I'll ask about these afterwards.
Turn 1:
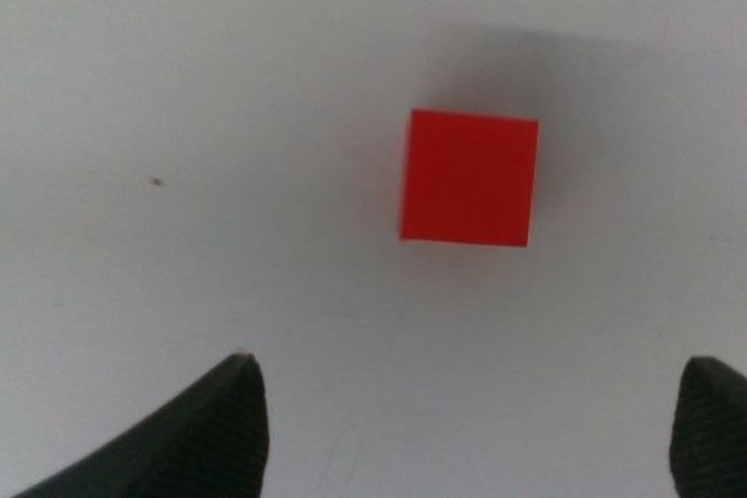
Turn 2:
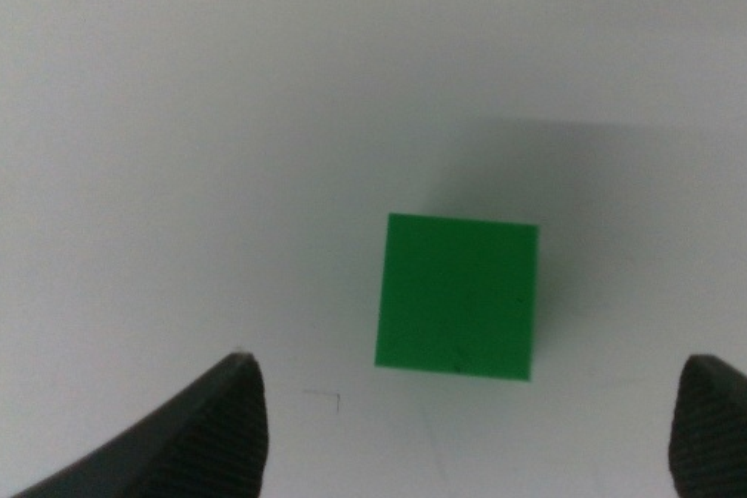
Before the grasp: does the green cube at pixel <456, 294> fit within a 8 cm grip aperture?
yep
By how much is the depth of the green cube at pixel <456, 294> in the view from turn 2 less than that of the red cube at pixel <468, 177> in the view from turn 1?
3.9 cm
